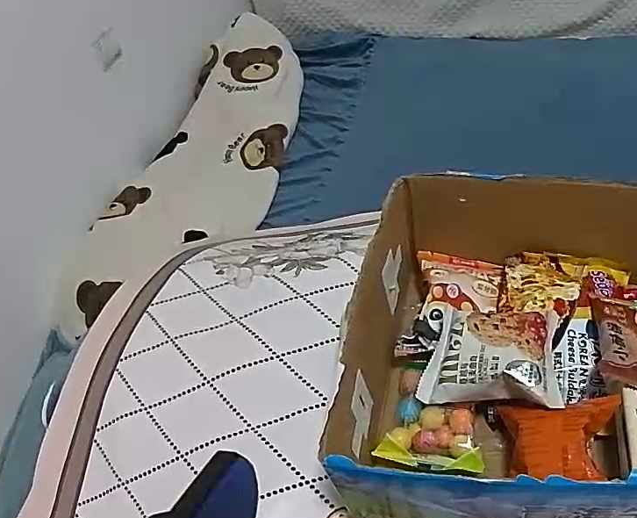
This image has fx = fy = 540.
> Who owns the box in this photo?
I can't tell from the photo who owns the box.
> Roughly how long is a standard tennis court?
A standard tennis court is about 23.8 metres long.
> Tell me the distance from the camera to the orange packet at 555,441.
~28.9 cm
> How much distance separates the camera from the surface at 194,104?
~153.5 cm
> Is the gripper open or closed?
Can't tell from this view
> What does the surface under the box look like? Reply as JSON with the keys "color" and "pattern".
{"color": "white", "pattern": "dotted diamond lines"}
